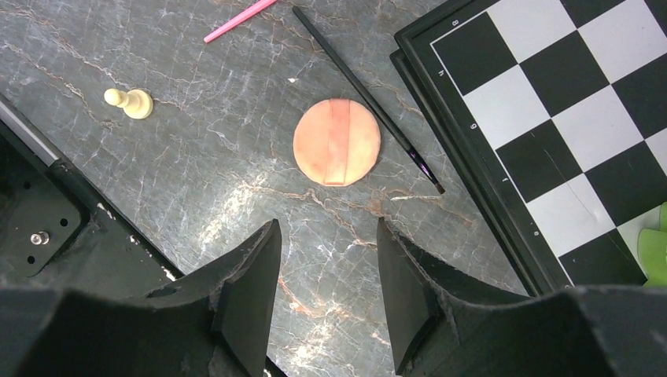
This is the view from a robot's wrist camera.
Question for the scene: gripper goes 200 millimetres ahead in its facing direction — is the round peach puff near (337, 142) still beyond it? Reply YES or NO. NO
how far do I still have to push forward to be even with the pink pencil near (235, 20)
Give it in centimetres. 16.2 centimetres
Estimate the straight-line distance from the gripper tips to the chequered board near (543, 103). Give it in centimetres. 14.2 centimetres
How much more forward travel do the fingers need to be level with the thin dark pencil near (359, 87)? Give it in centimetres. 12.0 centimetres
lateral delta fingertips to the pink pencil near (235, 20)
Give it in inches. left 2.6 inches
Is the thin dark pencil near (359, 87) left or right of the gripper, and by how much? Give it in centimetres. right 2.0 centimetres
